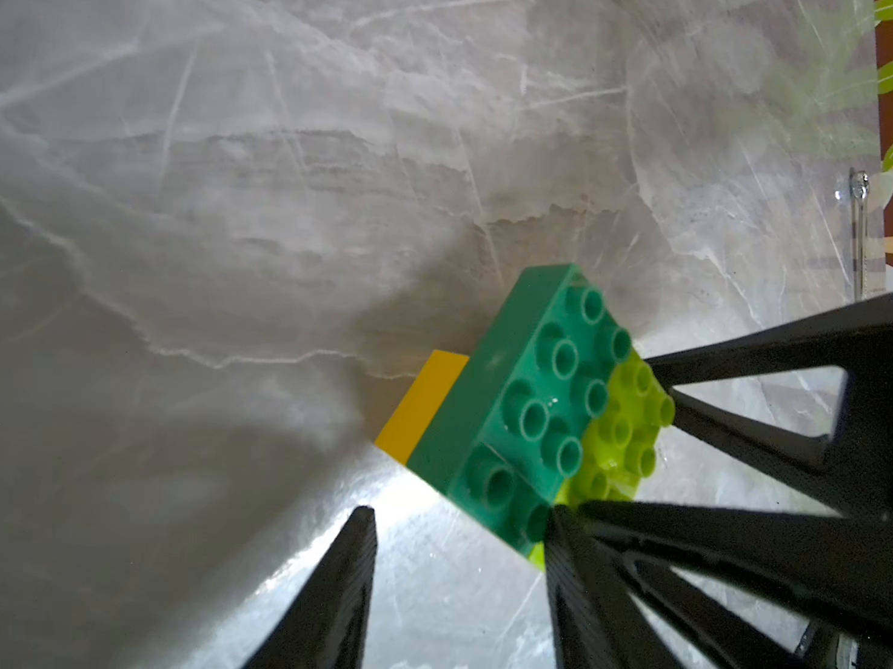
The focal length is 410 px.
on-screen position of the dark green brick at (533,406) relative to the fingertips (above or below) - Above.
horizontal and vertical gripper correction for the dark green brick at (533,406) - Right: 1.8 centimeters, then up: 2.2 centimeters.
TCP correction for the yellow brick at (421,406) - Left: 1.0 centimeters, then up: 1.2 centimeters.
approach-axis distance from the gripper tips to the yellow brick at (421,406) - 2.7 centimeters.
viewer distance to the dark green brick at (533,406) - 9.8 centimeters.
